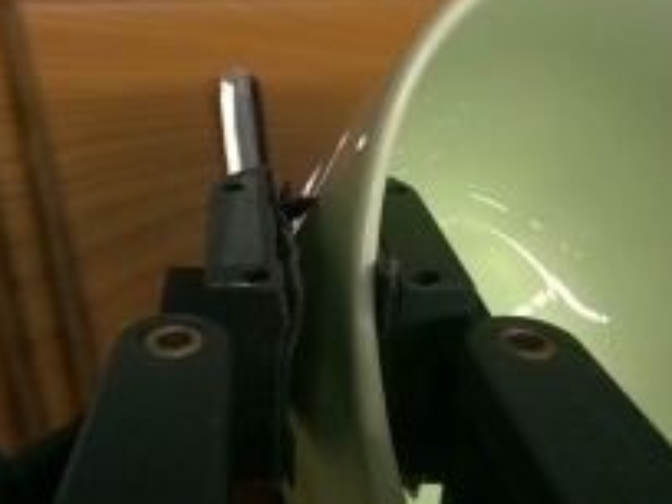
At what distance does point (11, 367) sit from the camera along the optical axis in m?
0.132

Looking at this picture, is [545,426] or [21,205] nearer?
[545,426]

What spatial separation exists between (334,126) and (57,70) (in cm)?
7.3

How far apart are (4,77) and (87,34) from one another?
0.079ft

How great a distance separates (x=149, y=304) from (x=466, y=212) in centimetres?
7.4

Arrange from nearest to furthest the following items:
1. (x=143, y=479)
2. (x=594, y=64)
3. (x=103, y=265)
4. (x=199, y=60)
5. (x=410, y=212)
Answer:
(x=143, y=479)
(x=410, y=212)
(x=594, y=64)
(x=103, y=265)
(x=199, y=60)

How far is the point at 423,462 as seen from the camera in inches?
3.02

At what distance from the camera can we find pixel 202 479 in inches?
2.14

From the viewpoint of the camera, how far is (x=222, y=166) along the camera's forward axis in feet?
0.562

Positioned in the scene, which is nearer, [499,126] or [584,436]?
[584,436]

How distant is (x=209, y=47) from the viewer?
18.2cm

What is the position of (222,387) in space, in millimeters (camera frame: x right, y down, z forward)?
(-10, 12, 65)

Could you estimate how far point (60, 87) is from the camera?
15.7 centimetres

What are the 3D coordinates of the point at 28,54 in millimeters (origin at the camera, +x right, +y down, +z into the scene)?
(-71, -46, 156)

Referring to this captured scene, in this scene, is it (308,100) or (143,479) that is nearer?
(143,479)

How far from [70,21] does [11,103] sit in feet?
0.093

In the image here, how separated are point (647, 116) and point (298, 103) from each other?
8.7cm

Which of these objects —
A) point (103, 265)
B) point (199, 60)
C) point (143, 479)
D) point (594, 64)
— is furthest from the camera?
point (199, 60)

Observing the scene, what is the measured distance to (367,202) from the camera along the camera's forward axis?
7.8cm

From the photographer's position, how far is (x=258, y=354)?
0.076 m

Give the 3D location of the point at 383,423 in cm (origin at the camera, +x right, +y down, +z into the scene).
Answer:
(0.4, 1.7, 7.4)

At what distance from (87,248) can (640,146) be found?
111mm

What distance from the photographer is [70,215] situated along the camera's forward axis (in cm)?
14.9
